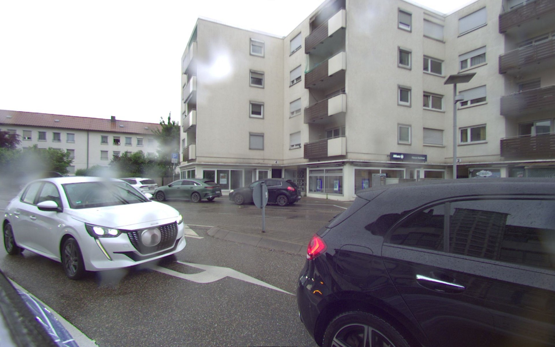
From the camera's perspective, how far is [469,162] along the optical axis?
2129 centimetres

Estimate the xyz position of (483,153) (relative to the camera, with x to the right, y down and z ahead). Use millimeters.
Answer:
(15054, -1297, 20670)

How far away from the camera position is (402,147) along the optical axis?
69.0 feet

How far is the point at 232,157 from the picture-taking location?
2482 cm

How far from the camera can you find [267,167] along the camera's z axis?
1036 inches

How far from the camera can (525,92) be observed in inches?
716

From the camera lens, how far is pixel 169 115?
3818cm

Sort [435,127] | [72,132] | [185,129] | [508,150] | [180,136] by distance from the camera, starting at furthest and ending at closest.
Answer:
[72,132] → [180,136] → [185,129] → [435,127] → [508,150]

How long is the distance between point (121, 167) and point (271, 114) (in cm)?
2085

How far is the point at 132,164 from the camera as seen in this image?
3583 centimetres

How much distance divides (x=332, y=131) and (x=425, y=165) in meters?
7.50

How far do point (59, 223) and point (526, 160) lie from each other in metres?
23.7

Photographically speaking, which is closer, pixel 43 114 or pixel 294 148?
pixel 294 148

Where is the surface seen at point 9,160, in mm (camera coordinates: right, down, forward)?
(-28056, -1253, 30623)

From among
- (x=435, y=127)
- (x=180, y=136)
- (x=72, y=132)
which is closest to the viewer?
(x=435, y=127)

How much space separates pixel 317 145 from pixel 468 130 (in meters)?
13.2

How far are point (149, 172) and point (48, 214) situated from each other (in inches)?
1357

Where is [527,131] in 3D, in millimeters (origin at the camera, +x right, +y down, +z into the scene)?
(17676, -2750, 20043)

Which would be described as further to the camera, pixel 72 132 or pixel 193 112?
pixel 72 132

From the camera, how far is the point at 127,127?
5500 cm

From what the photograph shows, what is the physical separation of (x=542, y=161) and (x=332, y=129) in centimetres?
1319

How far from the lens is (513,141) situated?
18.7 meters

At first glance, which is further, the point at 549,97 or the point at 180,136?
the point at 180,136
